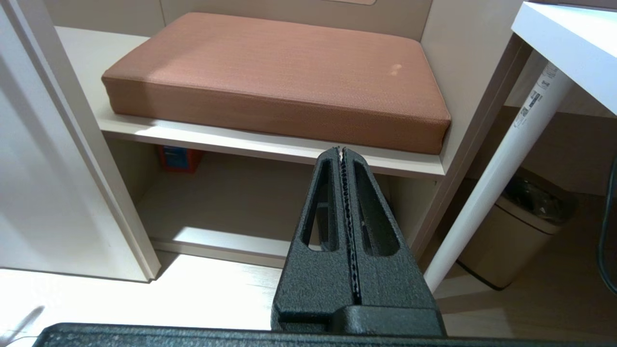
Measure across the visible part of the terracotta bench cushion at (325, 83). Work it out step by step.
Actual size ≈ 66.6 cm
Edge pixels: (122, 57), (443, 99)
Size in pixels = √((443 - 122)² + (99 - 57)²) = 324 px
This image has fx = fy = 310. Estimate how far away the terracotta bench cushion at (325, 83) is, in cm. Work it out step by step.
Depth = focal length × actual size / size in pixels = 310 × 66.6 / 324 = 63.7 cm
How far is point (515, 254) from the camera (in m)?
0.80
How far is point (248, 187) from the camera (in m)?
1.01
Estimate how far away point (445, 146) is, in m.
0.61
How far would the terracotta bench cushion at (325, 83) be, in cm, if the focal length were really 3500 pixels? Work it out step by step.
Depth = focal length × actual size / size in pixels = 3500 × 66.6 / 324 = 719.4 cm
